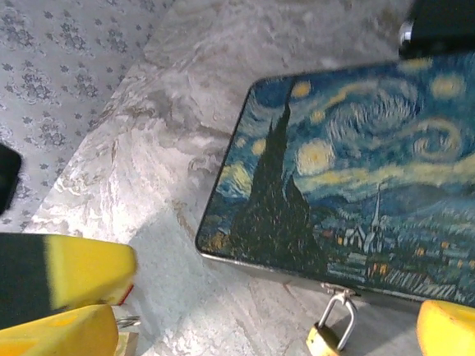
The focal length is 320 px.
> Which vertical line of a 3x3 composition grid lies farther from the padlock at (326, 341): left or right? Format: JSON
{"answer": "left"}
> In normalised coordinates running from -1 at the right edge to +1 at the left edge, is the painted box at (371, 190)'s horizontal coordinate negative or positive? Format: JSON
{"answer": "negative"}
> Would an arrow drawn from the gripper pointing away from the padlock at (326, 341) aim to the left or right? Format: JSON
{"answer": "left"}
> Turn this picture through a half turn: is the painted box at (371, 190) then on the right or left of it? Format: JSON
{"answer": "left"}
